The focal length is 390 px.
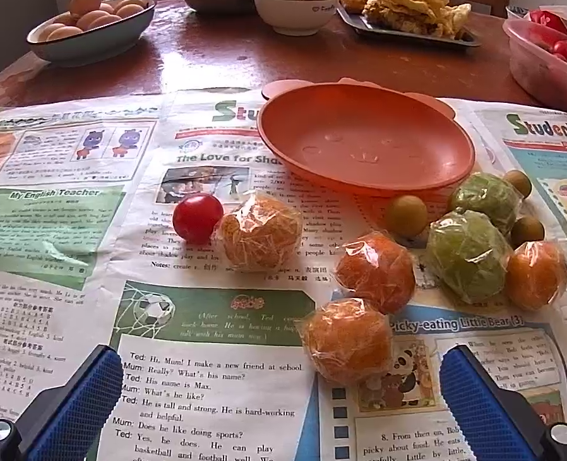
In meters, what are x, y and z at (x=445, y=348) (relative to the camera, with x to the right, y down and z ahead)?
(0.083, 0.059, 0.181)

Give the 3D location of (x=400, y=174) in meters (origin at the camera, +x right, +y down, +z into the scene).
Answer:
(0.083, -0.040, 0.266)

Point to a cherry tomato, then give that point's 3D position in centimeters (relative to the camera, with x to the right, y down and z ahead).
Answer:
[198, 218], at (-4.6, -0.7, 21.0)

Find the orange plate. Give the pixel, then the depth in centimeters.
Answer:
[365, 139], 29.4 centimeters

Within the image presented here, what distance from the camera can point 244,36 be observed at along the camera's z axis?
463mm

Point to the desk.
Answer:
(217, 51)

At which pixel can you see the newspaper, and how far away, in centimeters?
[211,443], 14.8 centimeters

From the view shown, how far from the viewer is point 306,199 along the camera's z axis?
0.25m

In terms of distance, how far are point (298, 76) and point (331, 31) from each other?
0.17m

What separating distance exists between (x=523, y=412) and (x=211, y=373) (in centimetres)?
13.6

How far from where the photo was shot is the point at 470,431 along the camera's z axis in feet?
0.28

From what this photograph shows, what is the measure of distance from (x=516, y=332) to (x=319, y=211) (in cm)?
14.0

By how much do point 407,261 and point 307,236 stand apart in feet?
0.22

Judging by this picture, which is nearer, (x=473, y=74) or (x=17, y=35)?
(x=473, y=74)

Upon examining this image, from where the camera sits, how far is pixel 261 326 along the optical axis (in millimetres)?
189

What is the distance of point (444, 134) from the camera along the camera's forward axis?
11.10 inches

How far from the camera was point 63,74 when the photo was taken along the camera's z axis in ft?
1.33

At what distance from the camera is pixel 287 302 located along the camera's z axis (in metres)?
0.20

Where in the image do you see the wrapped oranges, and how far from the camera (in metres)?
(348, 341), 0.152 metres

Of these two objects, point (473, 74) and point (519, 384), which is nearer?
point (519, 384)

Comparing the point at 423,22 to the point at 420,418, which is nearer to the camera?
the point at 420,418

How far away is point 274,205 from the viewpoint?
0.20 m
